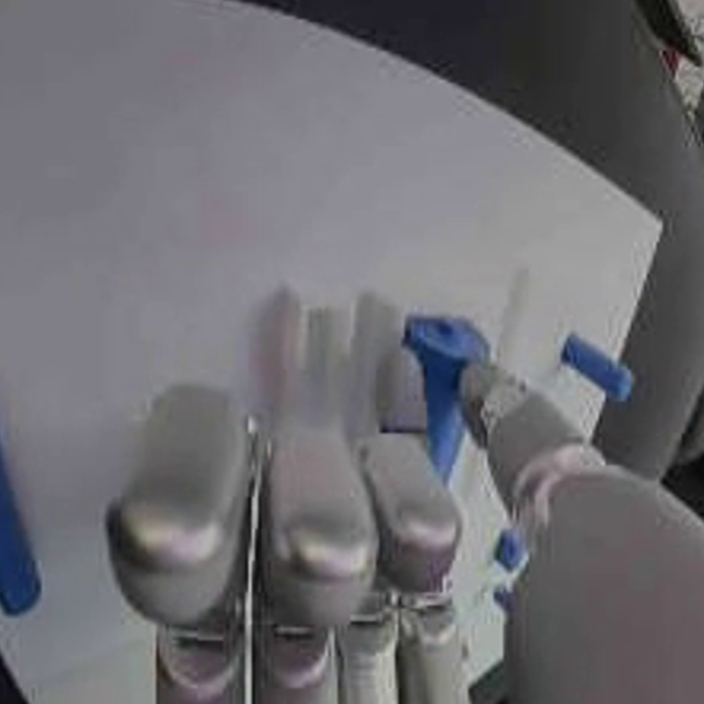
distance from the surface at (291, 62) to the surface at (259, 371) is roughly 7.6 centimeters
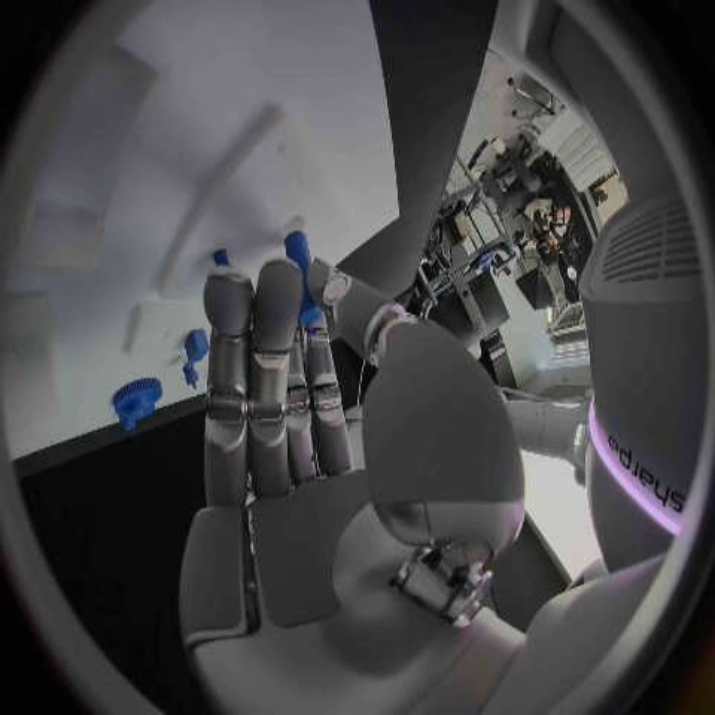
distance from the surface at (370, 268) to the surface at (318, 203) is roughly 18.2 centimeters
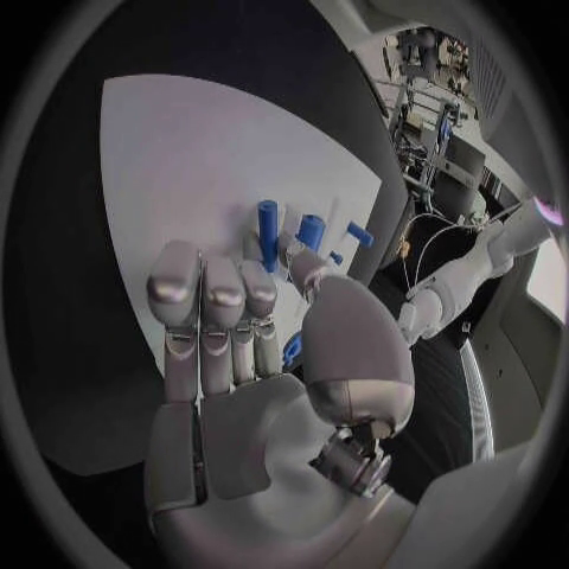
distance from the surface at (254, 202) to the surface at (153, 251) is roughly 8.3 centimeters
